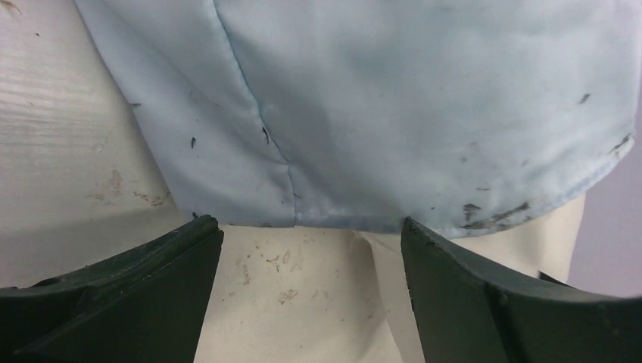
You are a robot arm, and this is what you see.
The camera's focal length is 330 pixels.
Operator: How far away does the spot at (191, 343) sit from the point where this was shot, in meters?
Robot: about 0.117 meters
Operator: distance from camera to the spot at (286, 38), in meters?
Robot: about 0.121 meters
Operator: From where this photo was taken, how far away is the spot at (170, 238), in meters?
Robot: about 0.110 meters
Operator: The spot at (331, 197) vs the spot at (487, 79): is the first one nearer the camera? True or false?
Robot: false
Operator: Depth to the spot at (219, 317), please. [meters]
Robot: about 0.218 meters
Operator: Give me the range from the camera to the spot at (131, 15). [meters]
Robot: about 0.129 meters
